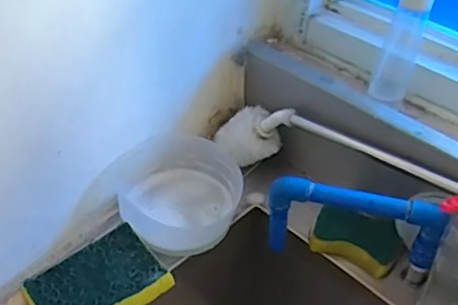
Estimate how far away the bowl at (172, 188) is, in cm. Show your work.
Endpoints: (117, 194), (242, 194)
Actual size ~ 15.9 cm
Size in the image = 242 - 117 = 125 px
Focal length ~ 540 px
Distance from the camera = focal length * actual size / size in the image = 540 * 15.9 / 125 = 68.7 cm
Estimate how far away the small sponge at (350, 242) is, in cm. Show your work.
Endpoints: (315, 220), (400, 256)
Actual size ~ 10.7 cm
Size in the image = sqrt((400 - 315)**2 + (256 - 220)**2) = 92 px
Distance from the camera = focal length * actual size / size in the image = 540 * 10.7 / 92 = 62.8 cm
